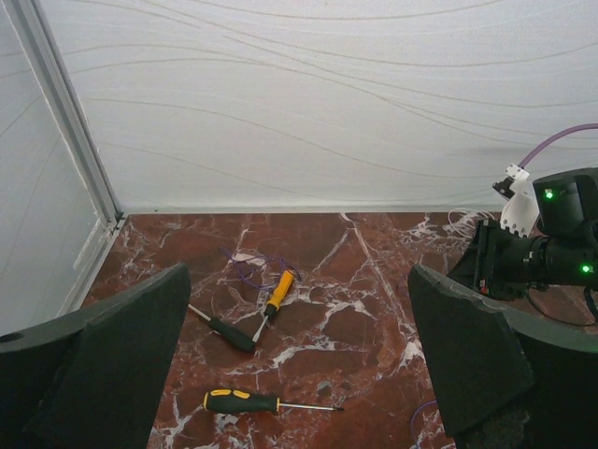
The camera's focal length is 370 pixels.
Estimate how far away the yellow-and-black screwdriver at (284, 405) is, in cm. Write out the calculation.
Actual size ≈ 15.8 cm
Endpoints: (204, 399), (342, 410)
Size in the image = √((342 - 204)² + (410 - 399)²) = 138 px
Distance = focal length × actual size / size in the image = 370 × 15.8 / 138 = 42.4 cm
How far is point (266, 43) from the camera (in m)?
0.53
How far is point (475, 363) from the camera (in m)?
0.09
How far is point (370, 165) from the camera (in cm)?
66.1
